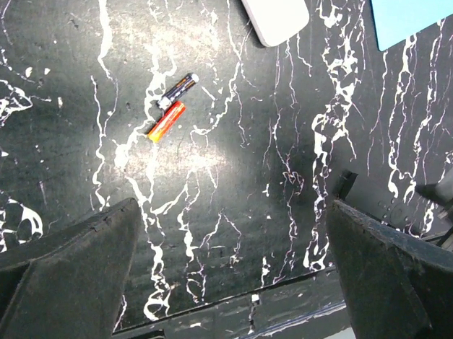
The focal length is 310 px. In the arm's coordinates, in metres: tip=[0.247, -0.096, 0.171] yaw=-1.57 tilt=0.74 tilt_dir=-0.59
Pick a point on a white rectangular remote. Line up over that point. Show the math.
White rectangular remote: at (277, 11)
Where the gripper would land: (155, 144)
Offset right in the picture ≈ 0.114 m
Offset up in the picture ≈ 0.118 m
Picture right, in the arm's axes = (cos(yaw), sin(yaw)) = (cos(-1.57), sin(-1.57)) = (0.001, -1.000)
Picture up, in the arm's axes = (-sin(yaw), cos(yaw)) = (1.000, 0.001)
Move = offset right · picture right + offset up · picture up = 0.114 · (0.001, -1.000) + 0.118 · (1.000, 0.001) = (0.118, -0.114) m
Goal = tip + move = (0.247, -0.096) + (0.118, -0.114) = (0.365, -0.210) m
Length of the move = √(0.118² + (-0.114)²) = 0.164 m
Lined up before the move (within 0.02 m)? 0.164 ≥ 0.02, so no
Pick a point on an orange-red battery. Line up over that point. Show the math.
Orange-red battery: at (160, 129)
Where the gripper would land: (155, 144)
Offset right in the picture ≈ 0.004 m
Offset up in the picture ≈ 0.015 m
Picture right, in the arm's axes = (cos(yaw), sin(yaw)) = (cos(-1.57), sin(-1.57)) = (0.001, -1.000)
Picture up, in the arm's axes = (-sin(yaw), cos(yaw)) = (1.000, 0.001)
Move = offset right · picture right + offset up · picture up = 0.004 · (0.001, -1.000) + 0.015 · (1.000, 0.001) = (0.015, -0.004) m
Goal = tip + move = (0.247, -0.096) + (0.015, -0.004) = (0.262, -0.100) m
Length of the move = √(0.015² + (-0.004)²) = 0.016 m
Lined up before the move (within 0.02 m)? 0.016 < 0.02, so yes
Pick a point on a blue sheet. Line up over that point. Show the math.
Blue sheet: at (405, 11)
Where the gripper would land: (155, 144)
Offset right in the picture ≈ 0.303 m
Offset up in the picture ≈ 0.137 m
Picture right, in the arm's axes = (cos(yaw), sin(yaw)) = (cos(-1.57), sin(-1.57)) = (0.001, -1.000)
Picture up, in the arm's axes = (-sin(yaw), cos(yaw)) = (1.000, 0.001)
Move = offset right · picture right + offset up · picture up = 0.303 · (0.001, -1.000) + 0.137 · (1.000, 0.001) = (0.137, -0.303) m
Goal = tip + move = (0.247, -0.096) + (0.137, -0.303) = (0.384, -0.399) m
Length of the move = √(0.137² + (-0.303)²) = 0.333 m
Lined up before the move (within 0.02 m)? 0.333 ≥ 0.02, so no
